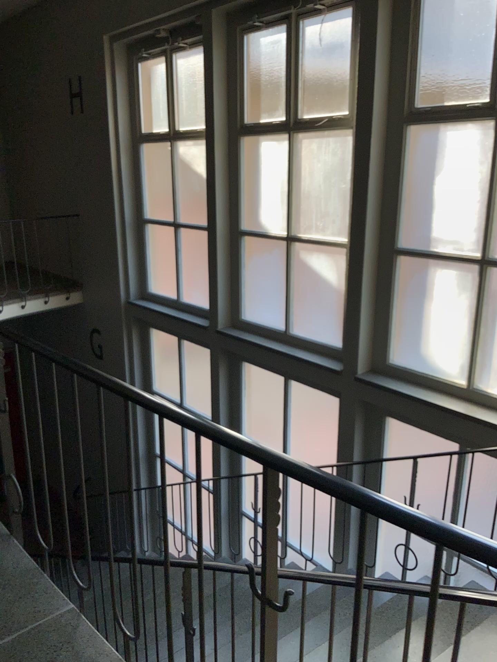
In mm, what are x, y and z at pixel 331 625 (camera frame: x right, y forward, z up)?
(285, 1934, -1034)

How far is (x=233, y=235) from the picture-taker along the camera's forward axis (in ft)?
16.3

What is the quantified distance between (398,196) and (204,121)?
6.75 ft

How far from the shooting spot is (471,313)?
11.4 feet

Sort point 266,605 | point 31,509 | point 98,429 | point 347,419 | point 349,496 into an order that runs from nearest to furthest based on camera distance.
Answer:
point 349,496 < point 266,605 < point 98,429 < point 31,509 < point 347,419

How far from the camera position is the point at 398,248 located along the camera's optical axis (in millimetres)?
3807

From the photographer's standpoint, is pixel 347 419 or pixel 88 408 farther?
pixel 347 419

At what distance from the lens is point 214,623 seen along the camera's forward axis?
7.88 feet

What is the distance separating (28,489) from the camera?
2.08 metres

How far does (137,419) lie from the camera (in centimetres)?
143

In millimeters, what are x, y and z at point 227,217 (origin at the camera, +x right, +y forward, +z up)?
(-192, 4914, 990)

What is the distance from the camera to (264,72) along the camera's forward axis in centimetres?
448

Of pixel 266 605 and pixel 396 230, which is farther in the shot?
pixel 396 230

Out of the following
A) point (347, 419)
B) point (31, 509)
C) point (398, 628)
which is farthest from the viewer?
point (347, 419)

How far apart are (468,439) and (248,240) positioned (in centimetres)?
252

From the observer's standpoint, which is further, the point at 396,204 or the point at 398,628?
the point at 396,204

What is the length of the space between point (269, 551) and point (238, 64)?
436 cm

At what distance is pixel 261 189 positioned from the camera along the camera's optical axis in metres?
4.89

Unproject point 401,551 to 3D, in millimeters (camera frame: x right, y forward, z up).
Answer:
(982, 3596, -1437)

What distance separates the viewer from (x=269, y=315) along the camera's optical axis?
4.99m

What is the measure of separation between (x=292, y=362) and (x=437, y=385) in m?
1.30

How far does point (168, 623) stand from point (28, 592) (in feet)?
1.87

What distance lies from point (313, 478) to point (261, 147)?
163 inches
